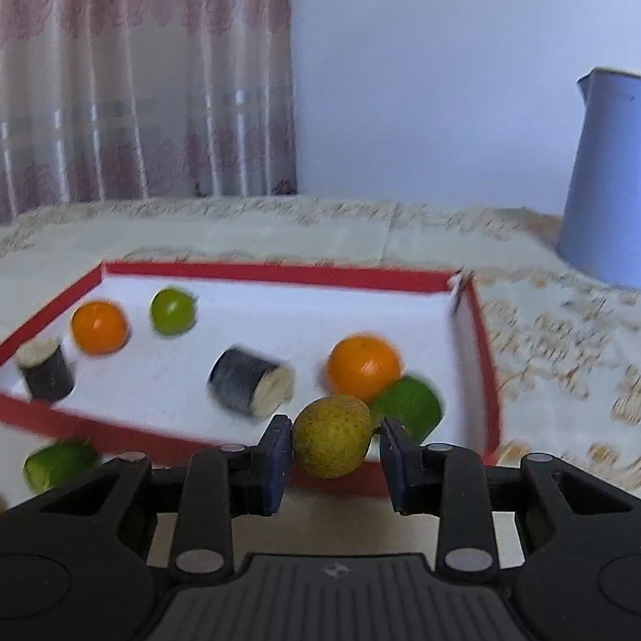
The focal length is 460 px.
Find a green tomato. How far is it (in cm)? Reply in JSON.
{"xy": [174, 308], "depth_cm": 30.8}
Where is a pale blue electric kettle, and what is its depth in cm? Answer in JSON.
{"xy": [626, 228], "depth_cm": 39.0}
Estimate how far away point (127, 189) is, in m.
0.978
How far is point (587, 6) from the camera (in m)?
0.711
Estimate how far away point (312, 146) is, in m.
1.286
